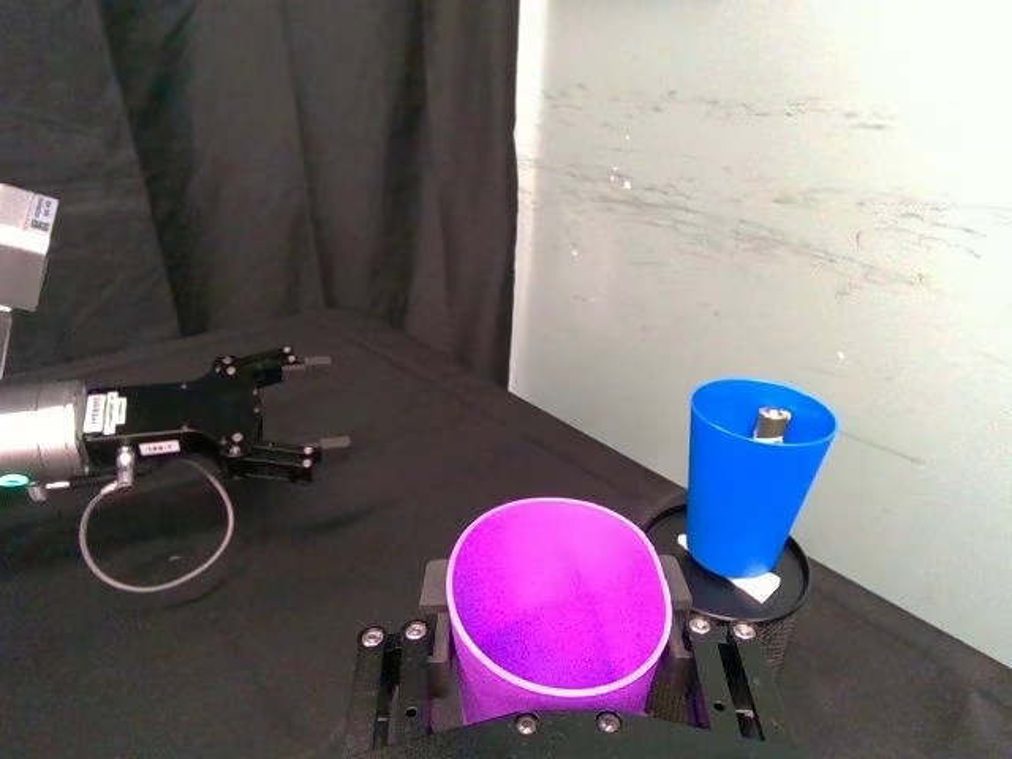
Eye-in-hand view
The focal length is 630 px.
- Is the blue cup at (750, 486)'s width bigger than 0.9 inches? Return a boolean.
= True
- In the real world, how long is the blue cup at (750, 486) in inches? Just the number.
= 3.6
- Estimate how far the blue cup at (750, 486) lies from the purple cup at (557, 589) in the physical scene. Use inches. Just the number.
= 5.3
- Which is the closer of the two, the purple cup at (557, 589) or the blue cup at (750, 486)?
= purple cup
